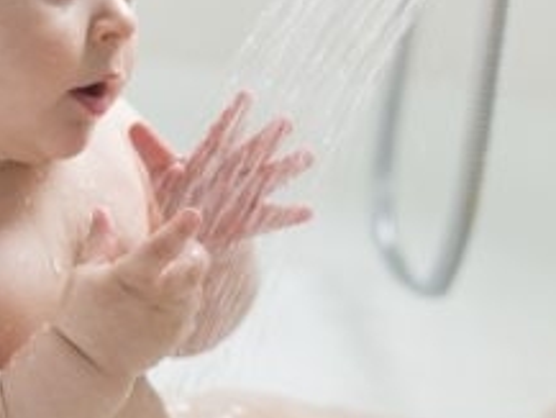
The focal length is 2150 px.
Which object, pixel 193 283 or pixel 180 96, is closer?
pixel 193 283

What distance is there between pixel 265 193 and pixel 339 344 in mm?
394

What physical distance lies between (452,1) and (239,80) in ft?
1.86

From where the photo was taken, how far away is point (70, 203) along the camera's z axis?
103 cm

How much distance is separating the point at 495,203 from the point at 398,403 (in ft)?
0.90

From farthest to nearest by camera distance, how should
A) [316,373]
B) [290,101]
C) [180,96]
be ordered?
[180,96] → [316,373] → [290,101]

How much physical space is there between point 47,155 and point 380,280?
0.56m

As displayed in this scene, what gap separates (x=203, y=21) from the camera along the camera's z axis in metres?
1.71

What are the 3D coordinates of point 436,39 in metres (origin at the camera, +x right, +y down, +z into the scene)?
(0.12, -0.13, 1.68)

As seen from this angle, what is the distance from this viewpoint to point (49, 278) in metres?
1.00

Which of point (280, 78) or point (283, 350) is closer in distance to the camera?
point (280, 78)

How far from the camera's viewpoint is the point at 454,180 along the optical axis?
1.60 metres

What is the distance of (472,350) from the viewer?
56.3 inches

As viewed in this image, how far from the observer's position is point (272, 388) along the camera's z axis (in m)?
1.36

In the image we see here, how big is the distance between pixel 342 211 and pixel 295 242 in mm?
96

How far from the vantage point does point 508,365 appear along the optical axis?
1407 millimetres

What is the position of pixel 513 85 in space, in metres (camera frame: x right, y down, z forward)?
(0.18, -0.10, 1.68)

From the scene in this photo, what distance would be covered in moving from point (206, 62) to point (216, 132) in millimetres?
659

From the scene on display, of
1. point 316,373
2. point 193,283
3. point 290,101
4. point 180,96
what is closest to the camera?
point 193,283

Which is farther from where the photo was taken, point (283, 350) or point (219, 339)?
point (283, 350)

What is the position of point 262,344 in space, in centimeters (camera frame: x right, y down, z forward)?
(-1, 9, 140)

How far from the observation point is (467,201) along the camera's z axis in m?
1.34

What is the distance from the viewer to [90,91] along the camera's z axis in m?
0.99
